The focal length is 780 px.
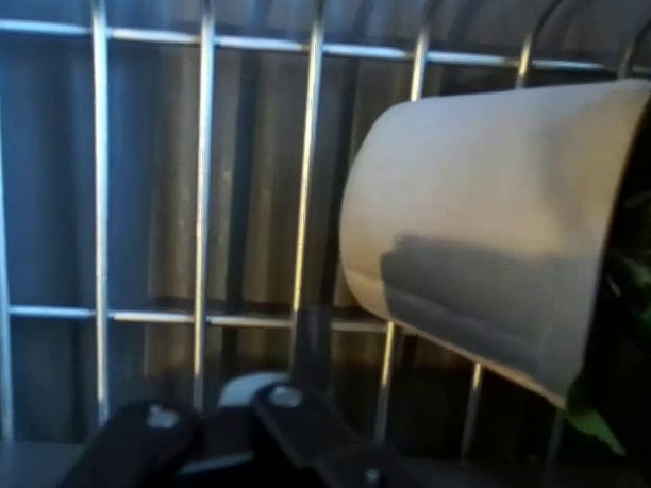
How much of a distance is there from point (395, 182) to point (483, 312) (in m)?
0.043

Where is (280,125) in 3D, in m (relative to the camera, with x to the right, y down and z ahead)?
(-0.014, -0.037, 0.245)

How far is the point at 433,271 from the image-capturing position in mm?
190

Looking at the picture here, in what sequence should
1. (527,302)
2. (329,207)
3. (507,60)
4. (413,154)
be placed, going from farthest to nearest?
(329,207), (507,60), (413,154), (527,302)

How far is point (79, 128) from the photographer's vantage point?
0.240 metres

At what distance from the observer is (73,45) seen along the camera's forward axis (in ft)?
0.768

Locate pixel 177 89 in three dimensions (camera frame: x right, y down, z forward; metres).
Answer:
(-0.045, -0.047, 0.239)

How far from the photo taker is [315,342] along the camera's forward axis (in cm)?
14.6

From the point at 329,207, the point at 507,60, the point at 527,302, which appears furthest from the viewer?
the point at 329,207

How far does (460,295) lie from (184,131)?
0.346ft

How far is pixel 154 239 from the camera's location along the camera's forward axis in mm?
249

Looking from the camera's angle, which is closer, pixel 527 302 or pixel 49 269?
pixel 527 302

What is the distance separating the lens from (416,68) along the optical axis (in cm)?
22.9

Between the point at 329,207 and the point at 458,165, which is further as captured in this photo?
the point at 329,207

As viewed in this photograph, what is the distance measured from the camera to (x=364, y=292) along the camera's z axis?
0.220m

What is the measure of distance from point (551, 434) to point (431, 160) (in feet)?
0.402

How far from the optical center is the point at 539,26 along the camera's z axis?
0.225 m

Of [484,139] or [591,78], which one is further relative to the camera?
[591,78]

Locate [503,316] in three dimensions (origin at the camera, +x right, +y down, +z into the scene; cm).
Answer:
(4.0, 1.6, 17.5)

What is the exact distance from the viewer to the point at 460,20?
24.3 cm

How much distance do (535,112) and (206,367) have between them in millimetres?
135

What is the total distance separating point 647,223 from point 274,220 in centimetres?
11.1
